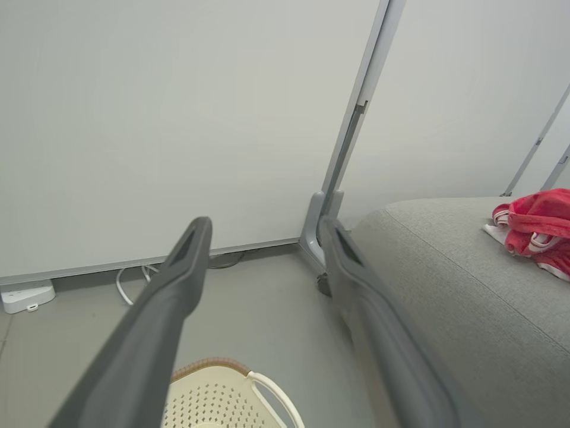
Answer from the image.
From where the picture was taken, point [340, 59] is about 25.6 in away.
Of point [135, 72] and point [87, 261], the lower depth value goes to point [135, 72].
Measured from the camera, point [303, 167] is 30.2 in away.
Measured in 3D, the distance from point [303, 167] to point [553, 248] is 20.4 in.
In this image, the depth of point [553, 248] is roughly 17.4 in.
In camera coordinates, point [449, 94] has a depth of 34.9 in.
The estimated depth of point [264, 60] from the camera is 22.4 in.
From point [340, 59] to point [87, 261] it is 28.5 in.
